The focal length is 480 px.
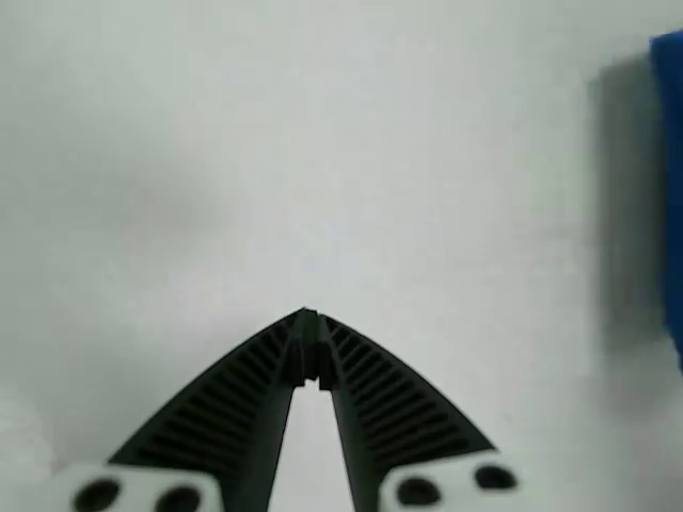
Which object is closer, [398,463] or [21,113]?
[398,463]

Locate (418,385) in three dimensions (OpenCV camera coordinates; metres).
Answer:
(0.016, 0.027, 0.099)

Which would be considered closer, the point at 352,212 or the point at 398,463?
the point at 398,463

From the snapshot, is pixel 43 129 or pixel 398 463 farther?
pixel 43 129

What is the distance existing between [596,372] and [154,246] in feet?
0.58

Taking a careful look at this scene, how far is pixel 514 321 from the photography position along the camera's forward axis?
7.22 inches

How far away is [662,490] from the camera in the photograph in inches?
8.36

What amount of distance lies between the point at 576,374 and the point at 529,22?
0.13 m

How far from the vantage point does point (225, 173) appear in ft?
0.54

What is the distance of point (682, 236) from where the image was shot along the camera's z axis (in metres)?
0.16

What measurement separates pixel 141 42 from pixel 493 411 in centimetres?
18.7

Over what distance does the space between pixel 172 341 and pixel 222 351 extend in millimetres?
20

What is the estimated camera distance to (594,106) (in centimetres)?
15.6

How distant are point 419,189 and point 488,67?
1.71 inches

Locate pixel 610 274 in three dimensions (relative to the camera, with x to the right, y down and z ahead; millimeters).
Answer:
(98, 7, 176)

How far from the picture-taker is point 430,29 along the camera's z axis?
5.90 inches

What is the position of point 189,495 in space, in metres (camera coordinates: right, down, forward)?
(-0.023, 0.036, 0.072)

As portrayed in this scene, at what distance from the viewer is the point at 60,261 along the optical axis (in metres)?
0.18

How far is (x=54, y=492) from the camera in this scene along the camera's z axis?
7.0cm

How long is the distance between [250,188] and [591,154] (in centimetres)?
11.6

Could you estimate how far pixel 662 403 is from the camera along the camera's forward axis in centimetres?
19.4
